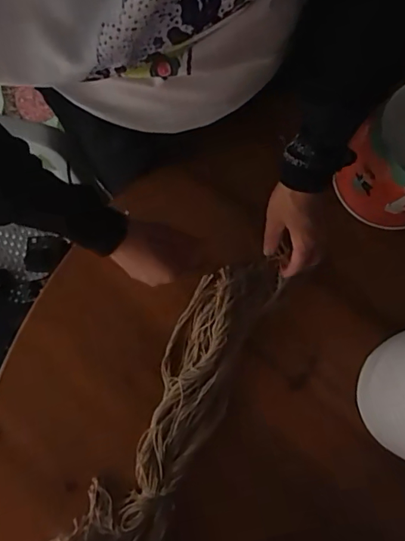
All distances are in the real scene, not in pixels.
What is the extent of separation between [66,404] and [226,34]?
480 mm

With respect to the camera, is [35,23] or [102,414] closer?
[35,23]

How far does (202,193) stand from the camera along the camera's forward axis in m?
0.611

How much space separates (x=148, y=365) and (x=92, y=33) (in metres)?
0.452

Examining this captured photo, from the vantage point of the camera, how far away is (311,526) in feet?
1.847

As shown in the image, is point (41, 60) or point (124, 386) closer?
point (41, 60)

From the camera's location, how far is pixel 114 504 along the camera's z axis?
1.891ft

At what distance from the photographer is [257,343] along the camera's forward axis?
2.015 ft

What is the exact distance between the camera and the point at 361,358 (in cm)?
61.8

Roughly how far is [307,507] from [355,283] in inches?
10.91

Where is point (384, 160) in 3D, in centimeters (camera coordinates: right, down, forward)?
(20.2, -12.3, 53.3)

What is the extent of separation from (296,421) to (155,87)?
1.398ft

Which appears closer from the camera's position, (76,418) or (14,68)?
(14,68)

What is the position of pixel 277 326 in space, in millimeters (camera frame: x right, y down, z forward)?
(94, 71, 620)

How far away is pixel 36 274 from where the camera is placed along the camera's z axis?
100.8 centimetres

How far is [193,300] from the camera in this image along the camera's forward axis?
62.6cm

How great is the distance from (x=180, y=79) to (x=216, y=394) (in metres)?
0.379

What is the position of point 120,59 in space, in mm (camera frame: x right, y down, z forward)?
(-49, -125, 275)

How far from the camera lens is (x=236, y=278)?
2.041ft

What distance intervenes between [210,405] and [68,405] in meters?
0.183

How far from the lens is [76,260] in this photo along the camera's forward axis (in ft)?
2.123
